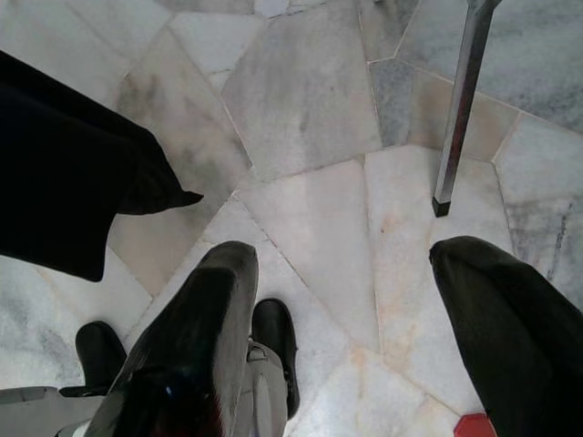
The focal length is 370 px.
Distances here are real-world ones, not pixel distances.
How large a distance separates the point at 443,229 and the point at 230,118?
46.3 centimetres

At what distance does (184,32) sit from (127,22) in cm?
12.2

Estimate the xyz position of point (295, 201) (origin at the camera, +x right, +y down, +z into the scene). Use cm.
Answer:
(1.0, -2.3, 70.0)

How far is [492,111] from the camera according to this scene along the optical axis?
2.331 ft

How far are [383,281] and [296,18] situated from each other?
0.551 metres

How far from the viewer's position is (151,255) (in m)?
0.696

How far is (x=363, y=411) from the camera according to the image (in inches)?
25.78

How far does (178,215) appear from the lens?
0.703 meters

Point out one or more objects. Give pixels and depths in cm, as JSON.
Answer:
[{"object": "drying rack", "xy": [460, 109], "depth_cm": 51.4}]

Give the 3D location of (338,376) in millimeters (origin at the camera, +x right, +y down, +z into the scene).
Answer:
(87, 297, 662)

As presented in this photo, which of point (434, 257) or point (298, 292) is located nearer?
point (434, 257)

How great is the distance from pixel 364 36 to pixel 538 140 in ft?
1.303

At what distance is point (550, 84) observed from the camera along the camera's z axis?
0.716 metres

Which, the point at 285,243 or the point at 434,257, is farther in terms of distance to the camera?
the point at 285,243

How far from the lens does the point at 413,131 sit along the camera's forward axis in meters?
0.708

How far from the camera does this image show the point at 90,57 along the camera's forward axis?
0.747 m

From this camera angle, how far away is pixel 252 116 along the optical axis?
0.721 m
